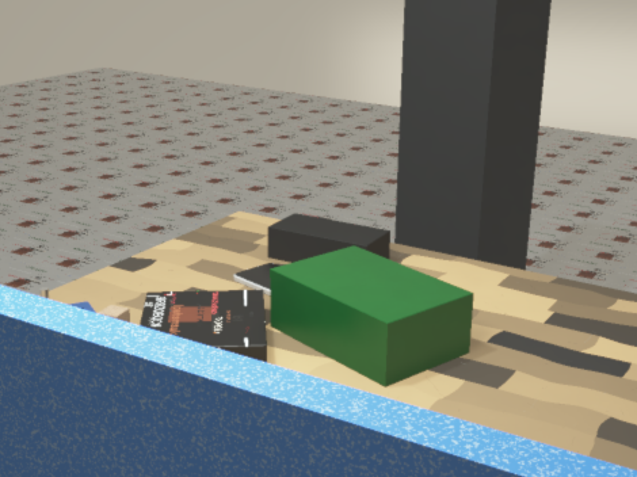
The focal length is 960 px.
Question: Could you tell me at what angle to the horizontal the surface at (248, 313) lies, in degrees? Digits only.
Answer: 0

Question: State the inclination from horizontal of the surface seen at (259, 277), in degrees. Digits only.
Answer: 1

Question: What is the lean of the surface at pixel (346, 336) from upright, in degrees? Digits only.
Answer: 0

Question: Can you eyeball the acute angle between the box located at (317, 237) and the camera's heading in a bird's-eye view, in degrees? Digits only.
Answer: 61

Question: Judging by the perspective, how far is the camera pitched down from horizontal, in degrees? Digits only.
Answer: 19

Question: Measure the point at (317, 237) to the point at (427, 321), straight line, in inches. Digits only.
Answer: 13

